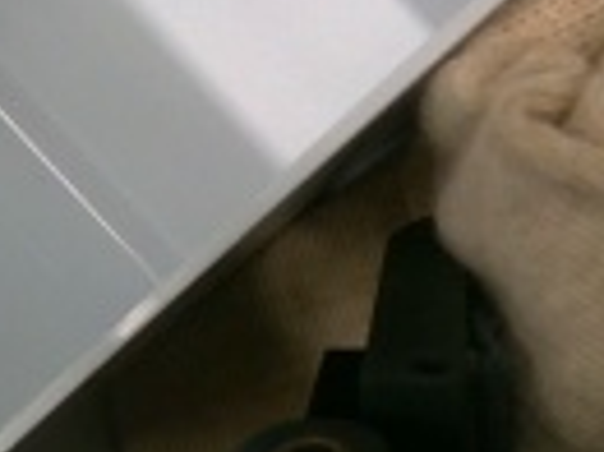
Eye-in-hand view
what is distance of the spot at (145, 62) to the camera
130 mm.
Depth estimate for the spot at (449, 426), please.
68 mm.
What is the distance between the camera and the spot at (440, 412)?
68 mm.
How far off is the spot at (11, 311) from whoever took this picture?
110 mm.
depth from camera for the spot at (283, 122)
128 mm.
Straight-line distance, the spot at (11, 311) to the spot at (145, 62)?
37 mm.
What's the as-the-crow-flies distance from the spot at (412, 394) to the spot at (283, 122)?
65 mm.
